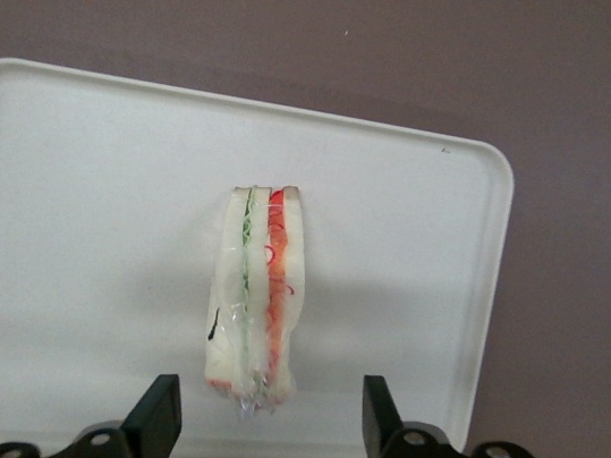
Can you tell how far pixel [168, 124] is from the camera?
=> It's roughly 11.9 inches from the lens.
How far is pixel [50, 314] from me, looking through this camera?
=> Looks like 11.7 inches.
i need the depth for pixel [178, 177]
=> Maybe 12.0 inches.
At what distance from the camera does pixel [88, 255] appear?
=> About 11.7 inches from the camera.
